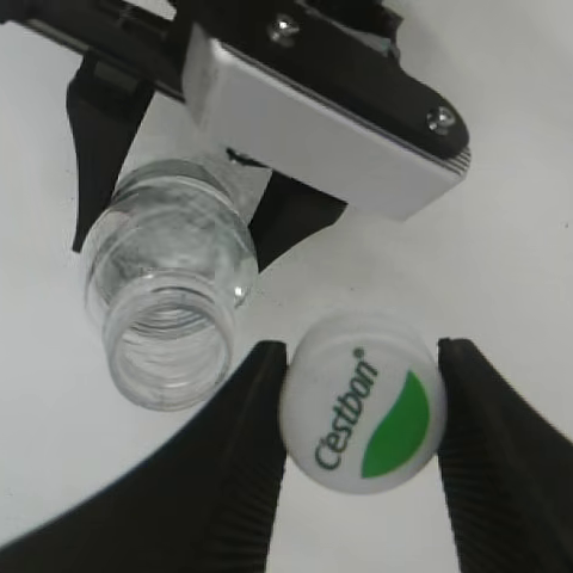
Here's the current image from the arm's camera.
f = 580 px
- How wide is the cap, so I know how far to open the claw? Reply in plain English.
- 0.028 meters
